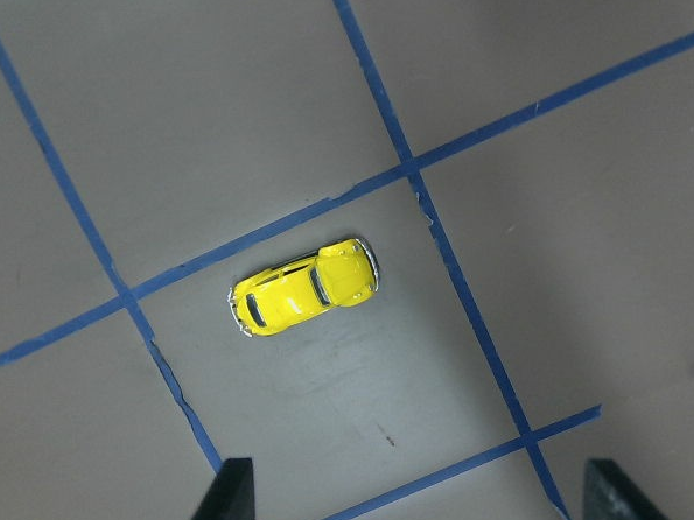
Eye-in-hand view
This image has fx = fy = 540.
1. Is the gripper currently to the right of the yellow beetle car, so that it must move left? Yes or no?
yes
2. The yellow beetle car — how far ahead of the fingertips along the approach axis? (in centimetres)
22.5 centimeters
